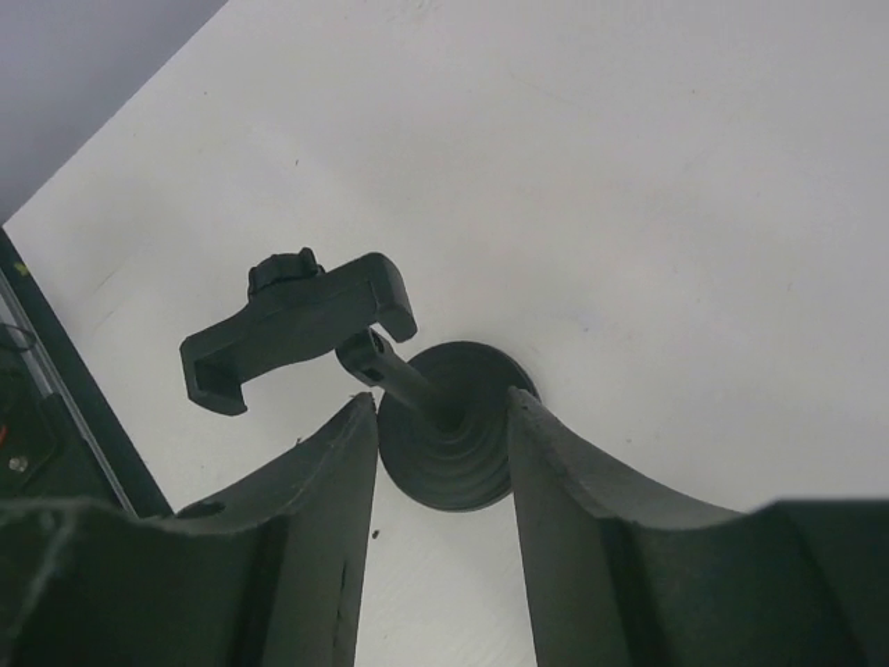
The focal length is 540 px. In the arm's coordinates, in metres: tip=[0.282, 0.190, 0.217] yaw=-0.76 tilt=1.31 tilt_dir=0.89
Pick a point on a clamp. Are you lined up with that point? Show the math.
Clamp: at (295, 332)
Spot straight below the gripper: (549, 498)
Error right in the image ≈ -0.052 m
Error up in the image ≈ 0.031 m
Image right, in the arm's axes = (cos(yaw), sin(yaw)) = (cos(-0.76), sin(-0.76)) = (0.725, -0.689)
Image up, in the arm's axes = (-sin(yaw), cos(yaw)) = (0.689, 0.725)
Move = error right × image right + error up × image up = -0.052 × (0.725, -0.689) + 0.031 × (0.689, 0.725) = (-0.016, 0.058) m
Target = tip + move = (0.282, 0.190) + (-0.016, 0.058) = (0.266, 0.248) m
Distance to move = √((-0.016)² + 0.058²) = 0.060 m
Lined up (within 0.02 m)? 0.060 ≥ 0.02, so no
